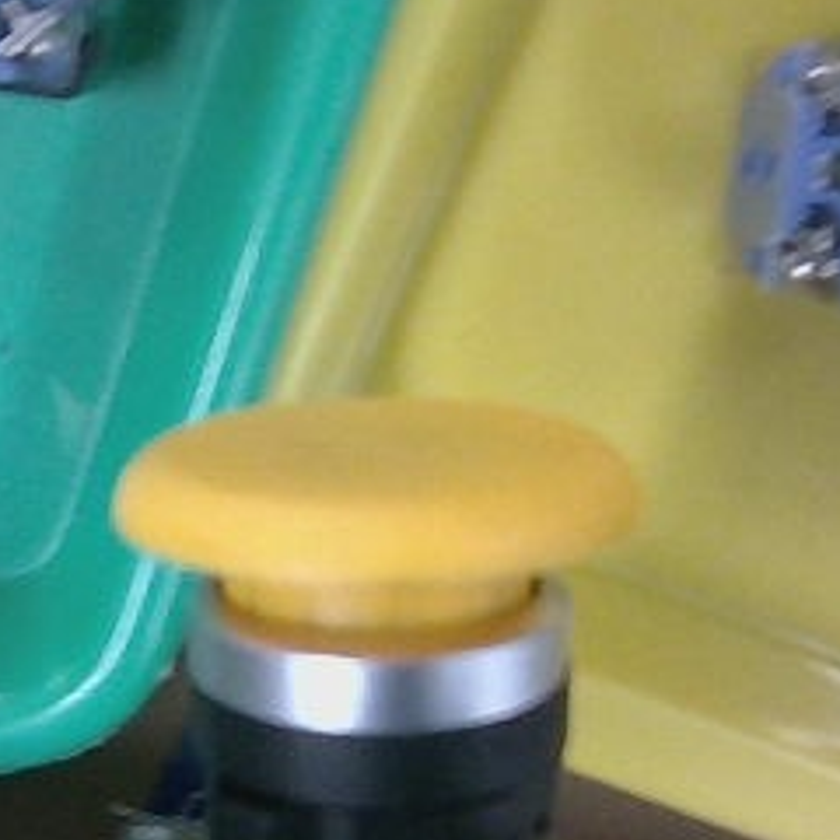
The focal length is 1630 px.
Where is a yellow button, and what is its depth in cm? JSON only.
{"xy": [351, 512], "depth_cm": 12.5}
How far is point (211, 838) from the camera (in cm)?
13.9
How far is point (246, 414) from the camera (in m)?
0.154
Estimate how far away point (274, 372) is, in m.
0.217
